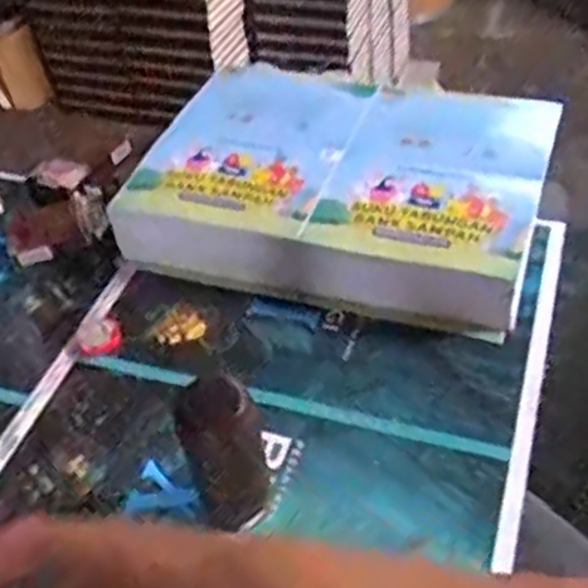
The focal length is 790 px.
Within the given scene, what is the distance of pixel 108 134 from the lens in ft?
6.168

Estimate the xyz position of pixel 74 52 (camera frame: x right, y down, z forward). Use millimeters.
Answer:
(-487, -538, 1758)

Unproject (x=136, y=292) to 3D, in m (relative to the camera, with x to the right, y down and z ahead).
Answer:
(-0.121, -0.001, 0.610)

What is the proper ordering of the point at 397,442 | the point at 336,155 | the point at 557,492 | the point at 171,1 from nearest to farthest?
the point at 397,442
the point at 336,155
the point at 557,492
the point at 171,1

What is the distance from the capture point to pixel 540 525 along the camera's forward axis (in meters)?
0.612

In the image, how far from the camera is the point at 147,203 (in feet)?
1.951

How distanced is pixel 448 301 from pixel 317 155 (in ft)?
0.558

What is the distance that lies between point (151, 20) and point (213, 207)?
3.967 ft

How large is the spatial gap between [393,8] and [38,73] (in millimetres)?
885

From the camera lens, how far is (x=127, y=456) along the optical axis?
50.7 cm

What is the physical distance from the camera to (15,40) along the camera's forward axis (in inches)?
68.80

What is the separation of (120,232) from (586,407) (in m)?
0.889

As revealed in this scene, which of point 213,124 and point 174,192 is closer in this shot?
point 174,192

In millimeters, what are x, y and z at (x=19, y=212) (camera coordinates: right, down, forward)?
(-230, -69, 664)

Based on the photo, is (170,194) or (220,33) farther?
(220,33)

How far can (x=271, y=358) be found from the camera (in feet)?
1.826

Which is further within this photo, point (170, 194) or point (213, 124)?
point (213, 124)

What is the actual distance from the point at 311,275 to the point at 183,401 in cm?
13.2

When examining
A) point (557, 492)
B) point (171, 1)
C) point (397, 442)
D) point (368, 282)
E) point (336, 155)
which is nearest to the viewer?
point (397, 442)

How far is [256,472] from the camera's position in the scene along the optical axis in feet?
1.605

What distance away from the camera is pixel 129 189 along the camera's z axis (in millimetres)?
610

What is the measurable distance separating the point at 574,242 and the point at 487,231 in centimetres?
64.3

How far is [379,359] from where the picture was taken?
54.6 centimetres
